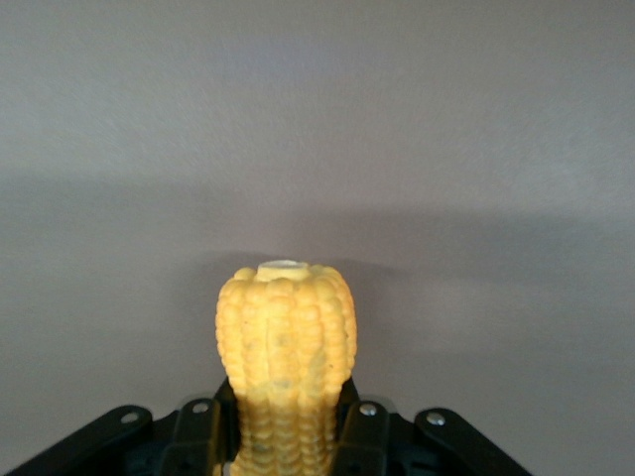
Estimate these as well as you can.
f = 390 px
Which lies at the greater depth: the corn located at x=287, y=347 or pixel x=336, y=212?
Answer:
Pixel x=336, y=212.
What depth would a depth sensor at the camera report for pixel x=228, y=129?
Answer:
16 cm.
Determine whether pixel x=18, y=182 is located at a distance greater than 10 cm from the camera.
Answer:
Yes.
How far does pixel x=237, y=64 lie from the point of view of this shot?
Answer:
16 cm.
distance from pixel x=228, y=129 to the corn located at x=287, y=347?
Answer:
10 cm.
